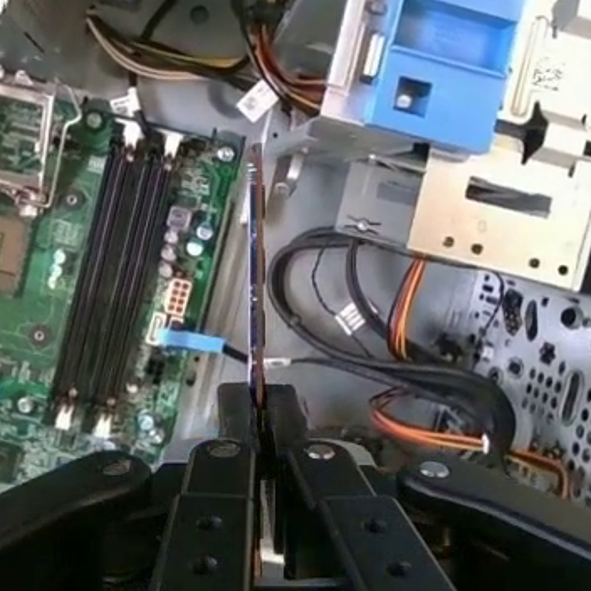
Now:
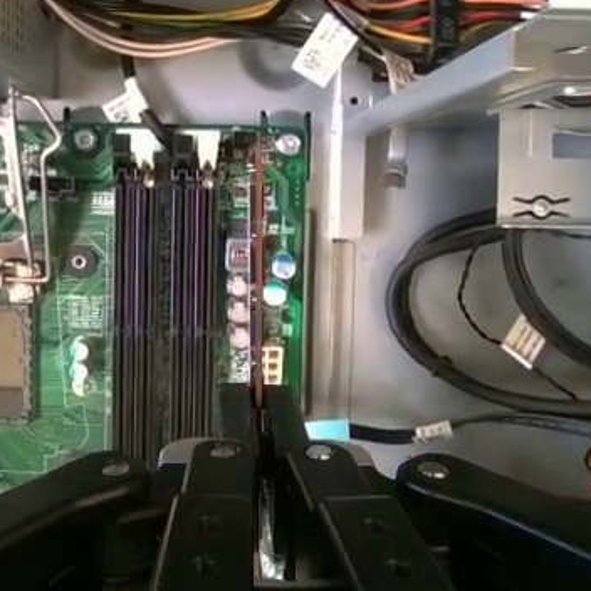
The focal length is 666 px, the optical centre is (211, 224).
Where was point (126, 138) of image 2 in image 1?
[122, 126]
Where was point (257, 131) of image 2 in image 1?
[207, 141]
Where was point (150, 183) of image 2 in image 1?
[130, 159]
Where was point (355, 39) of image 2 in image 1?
[277, 98]
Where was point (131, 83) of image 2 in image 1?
[133, 90]
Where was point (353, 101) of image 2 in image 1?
[274, 135]
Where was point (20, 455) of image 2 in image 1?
[3, 319]
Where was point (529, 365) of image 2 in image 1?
[350, 332]
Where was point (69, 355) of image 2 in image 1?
[52, 258]
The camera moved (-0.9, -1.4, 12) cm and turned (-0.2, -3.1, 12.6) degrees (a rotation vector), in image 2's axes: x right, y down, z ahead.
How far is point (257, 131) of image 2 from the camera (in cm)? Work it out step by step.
Same point in image 1: (207, 141)
Lens distortion: small
Without the rotation = (207, 141) rotated by (0.2, 3.1, -12.6) degrees = (224, 138)
Parallax in x = 224 - 257 = -33 px
Pixels from centre = 224 - 211 = 13 px
Depth = (focal length * move right - pixels from centre * move ahead) / parallax = (666 * (-0.9) - 13 * 12) / (-33) = (-599.4 - 156) / (-33) = -755.4 / (-33) = 22.9 cm
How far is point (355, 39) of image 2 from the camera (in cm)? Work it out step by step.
Same point in image 1: (277, 98)
Lens distortion: small
Without the rotation = (277, 98) rotated by (0.2, 3.1, -12.6) degrees = (284, 79)
Parallax in x = 284 - 355 = -71 px
Pixels from centre = 284 - 211 = 73 px
Depth = (focal length * move right - pixels from centre * move ahead) / parallax = (666 * (-0.9) - 73 * 12) / (-71) = (-599.4 - 876) / (-71) = -1475.4 / (-71) = 20.8 cm
